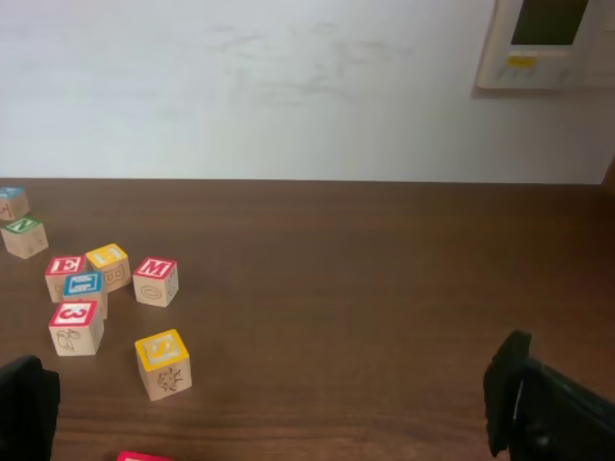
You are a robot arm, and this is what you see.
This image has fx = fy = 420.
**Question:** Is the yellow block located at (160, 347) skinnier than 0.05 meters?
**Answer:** Yes.

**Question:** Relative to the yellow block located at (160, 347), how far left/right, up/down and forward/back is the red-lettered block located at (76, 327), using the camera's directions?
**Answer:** Left: 0.067 meters; up: 0.010 meters; forward: 0.019 meters.

